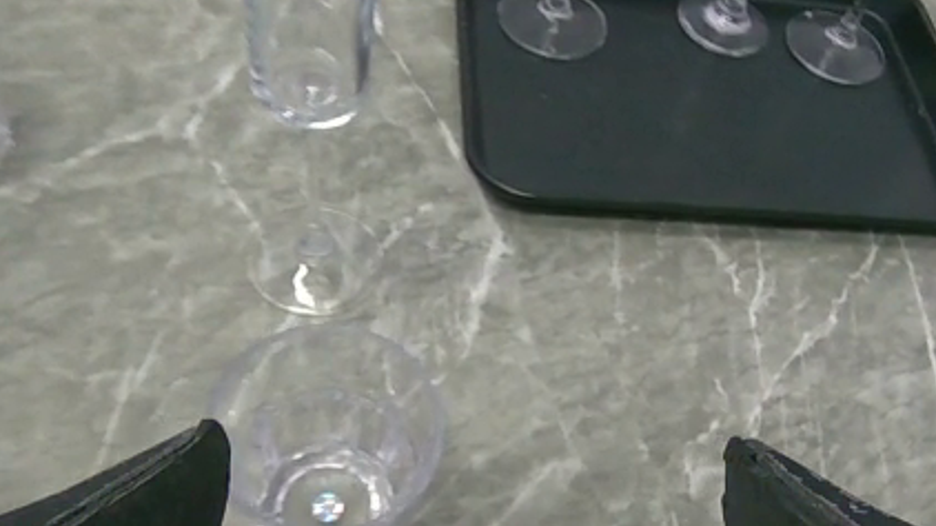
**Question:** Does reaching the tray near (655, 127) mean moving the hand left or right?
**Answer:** right

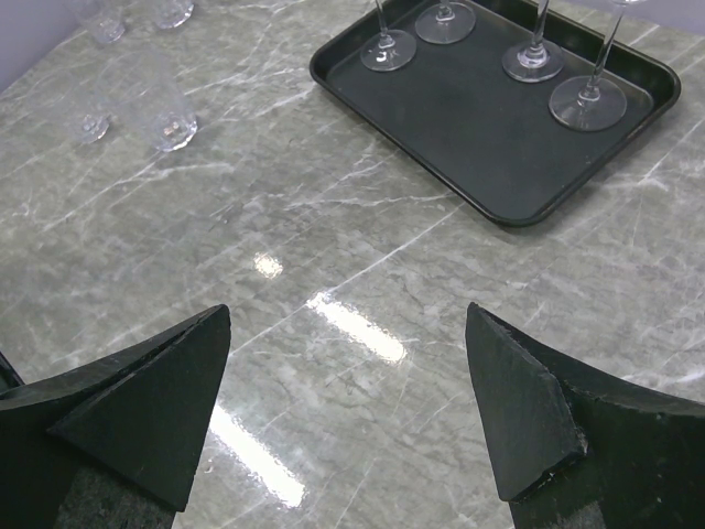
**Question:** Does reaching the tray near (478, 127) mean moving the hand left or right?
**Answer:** right

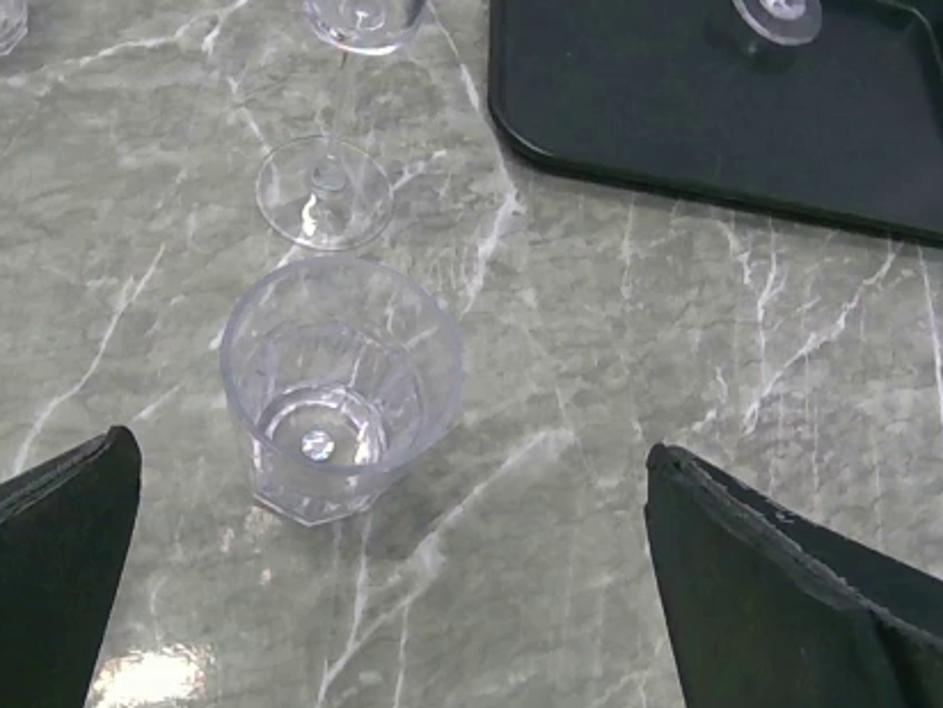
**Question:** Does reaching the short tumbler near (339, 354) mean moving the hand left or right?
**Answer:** left

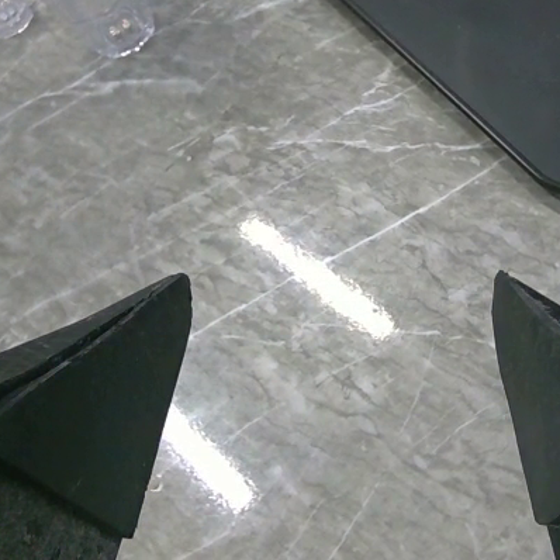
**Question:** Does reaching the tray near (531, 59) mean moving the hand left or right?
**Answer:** right

